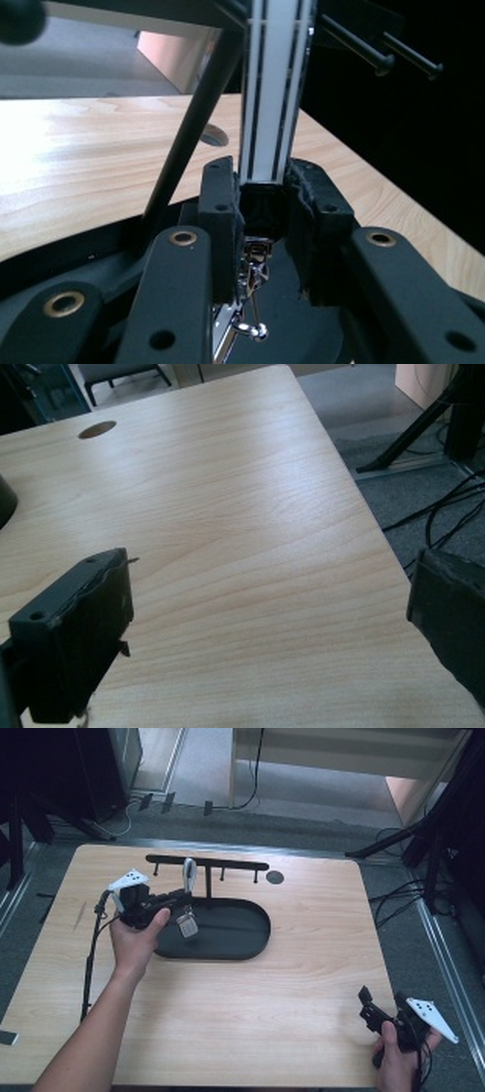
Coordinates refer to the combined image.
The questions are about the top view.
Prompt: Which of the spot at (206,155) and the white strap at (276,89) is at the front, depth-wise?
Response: the white strap at (276,89)

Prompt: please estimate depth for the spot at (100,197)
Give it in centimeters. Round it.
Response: about 27 cm

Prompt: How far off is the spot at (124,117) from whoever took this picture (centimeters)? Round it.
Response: about 36 cm

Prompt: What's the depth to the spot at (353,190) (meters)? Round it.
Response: about 0.46 m

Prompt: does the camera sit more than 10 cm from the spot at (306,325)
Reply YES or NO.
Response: YES

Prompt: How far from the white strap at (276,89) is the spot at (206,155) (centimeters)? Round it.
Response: about 29 cm

